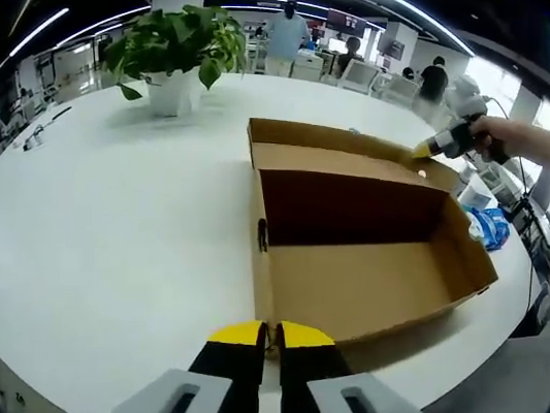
Which object, point (x=260, y=80) or point (x=296, y=280), has more distance to the camera? Return JSON.
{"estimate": "point (x=260, y=80)"}
I want to know how far point (x=379, y=371) is from the camera. (Unit: millimetres) Return JSON.
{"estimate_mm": 159}
Point (x=402, y=76) and point (x=257, y=97): which one is nearer to the camera? Return JSON.
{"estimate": "point (x=257, y=97)"}
